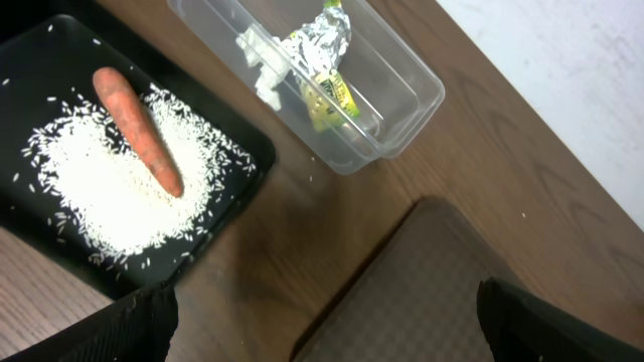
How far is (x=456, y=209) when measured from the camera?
43.8 cm

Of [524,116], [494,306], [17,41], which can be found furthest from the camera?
[524,116]

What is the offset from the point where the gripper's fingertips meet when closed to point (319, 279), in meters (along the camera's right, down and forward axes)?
(-0.004, 0.067, 0.244)

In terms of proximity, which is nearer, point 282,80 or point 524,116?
point 282,80

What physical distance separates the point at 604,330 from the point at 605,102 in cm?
34.8

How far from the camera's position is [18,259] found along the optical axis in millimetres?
254

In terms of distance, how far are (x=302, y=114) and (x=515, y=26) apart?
0.418 meters

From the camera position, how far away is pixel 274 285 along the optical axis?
0.321m

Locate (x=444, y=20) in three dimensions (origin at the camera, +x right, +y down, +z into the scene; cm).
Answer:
(20.8, -28.0, 56.4)

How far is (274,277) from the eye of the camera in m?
0.323

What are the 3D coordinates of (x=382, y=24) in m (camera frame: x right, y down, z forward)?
(0.063, -0.169, 0.350)

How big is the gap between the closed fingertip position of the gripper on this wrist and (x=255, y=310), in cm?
23.8

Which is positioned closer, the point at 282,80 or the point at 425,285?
the point at 282,80

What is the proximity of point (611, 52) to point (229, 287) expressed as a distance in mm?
602

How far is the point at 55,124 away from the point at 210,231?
0.544ft

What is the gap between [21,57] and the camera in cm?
29.5

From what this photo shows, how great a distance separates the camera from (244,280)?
12.28 inches

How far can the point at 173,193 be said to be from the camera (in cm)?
29.9

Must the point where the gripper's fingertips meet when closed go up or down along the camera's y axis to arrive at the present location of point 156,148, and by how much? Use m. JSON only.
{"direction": "up", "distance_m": 0.064}

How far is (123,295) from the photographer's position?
0.874 ft

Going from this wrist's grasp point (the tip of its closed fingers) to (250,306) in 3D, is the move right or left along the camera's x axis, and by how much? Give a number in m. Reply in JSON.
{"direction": "left", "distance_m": 0.069}

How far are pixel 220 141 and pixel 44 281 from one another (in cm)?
18.6

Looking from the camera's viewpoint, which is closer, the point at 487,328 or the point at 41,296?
the point at 487,328

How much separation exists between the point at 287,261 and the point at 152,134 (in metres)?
0.177

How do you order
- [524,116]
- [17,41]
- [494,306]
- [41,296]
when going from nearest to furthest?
[494,306]
[41,296]
[17,41]
[524,116]

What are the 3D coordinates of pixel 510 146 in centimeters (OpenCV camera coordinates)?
(30.1, -5.7, 52.5)

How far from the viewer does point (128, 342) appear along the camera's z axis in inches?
2.90
